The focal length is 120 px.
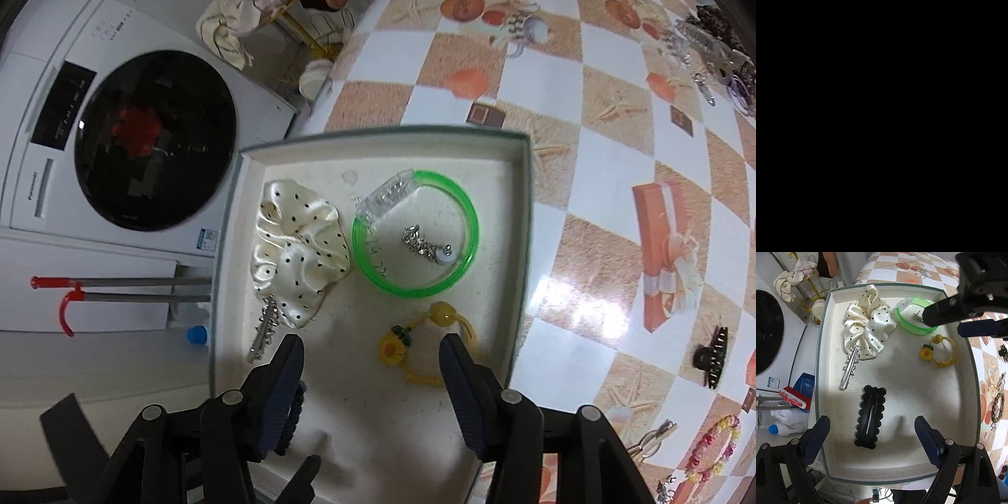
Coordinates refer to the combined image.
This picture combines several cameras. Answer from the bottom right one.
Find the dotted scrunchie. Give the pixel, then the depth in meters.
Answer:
[867,329], 0.136 meters

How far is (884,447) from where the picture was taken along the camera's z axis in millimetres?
139

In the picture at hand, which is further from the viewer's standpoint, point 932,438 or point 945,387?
point 945,387

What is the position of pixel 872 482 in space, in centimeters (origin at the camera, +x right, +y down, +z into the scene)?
(-0.8, 12.5, 10.3)

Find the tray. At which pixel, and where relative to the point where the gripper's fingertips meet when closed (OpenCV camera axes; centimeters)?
[824,387], offset (-6.2, -2.9, 1.2)

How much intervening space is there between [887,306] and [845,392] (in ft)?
0.43

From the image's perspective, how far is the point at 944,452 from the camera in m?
0.06

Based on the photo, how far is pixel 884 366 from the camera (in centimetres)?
15.8

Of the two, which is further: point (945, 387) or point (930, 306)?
point (945, 387)

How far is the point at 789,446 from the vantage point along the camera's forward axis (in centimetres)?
5.1

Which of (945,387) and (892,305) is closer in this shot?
(945,387)

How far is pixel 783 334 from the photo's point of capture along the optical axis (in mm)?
554

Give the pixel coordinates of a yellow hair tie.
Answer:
(939, 351)

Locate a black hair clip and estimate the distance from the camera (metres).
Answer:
(869, 416), 0.142 metres

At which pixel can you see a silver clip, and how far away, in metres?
[850, 366], 0.151 metres

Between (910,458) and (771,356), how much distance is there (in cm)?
81.8

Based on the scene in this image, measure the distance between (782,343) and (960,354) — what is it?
894mm

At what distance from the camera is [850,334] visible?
5.62 inches

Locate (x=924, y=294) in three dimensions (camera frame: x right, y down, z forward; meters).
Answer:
(0.083, -0.158, 0.175)

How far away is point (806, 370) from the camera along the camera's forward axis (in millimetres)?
744

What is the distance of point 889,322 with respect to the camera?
0.434ft

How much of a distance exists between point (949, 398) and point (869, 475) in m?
0.15
